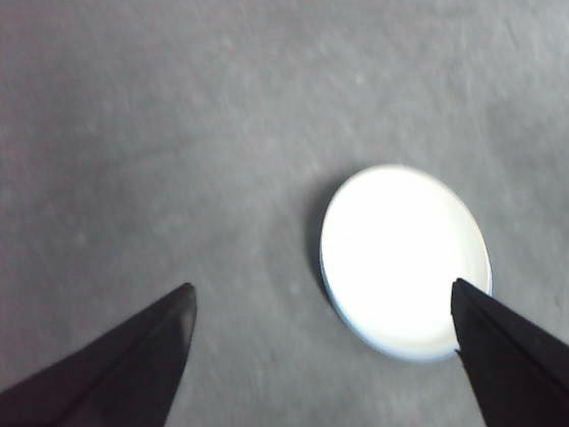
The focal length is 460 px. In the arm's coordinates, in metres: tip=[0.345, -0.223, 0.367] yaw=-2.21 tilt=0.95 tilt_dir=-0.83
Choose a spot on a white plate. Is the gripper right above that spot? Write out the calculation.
White plate: at (404, 259)
Going straight down, the gripper lands at: (230, 422)
Gap right in the picture ≈ 0.176 m
Gap up in the picture ≈ 0.164 m
Picture right, in the arm's axes = (cos(yaw), sin(yaw)) = (cos(-2.21), sin(-2.21)) = (-0.597, -0.803)
Picture up, in the arm's axes = (-sin(yaw), cos(yaw)) = (0.803, -0.597)
Move = gap right × picture right + gap up × picture up = 0.176 × (-0.597, -0.803) + 0.164 × (0.803, -0.597) = (0.027, -0.239) m
Goal = tip + move = (0.345, -0.223) + (0.027, -0.239) = (0.372, -0.462) m
Length of the move = √(0.027² + (-0.239)²) = 0.241 m
Lined up (within 0.02 m)? 0.241 ≥ 0.02, so no
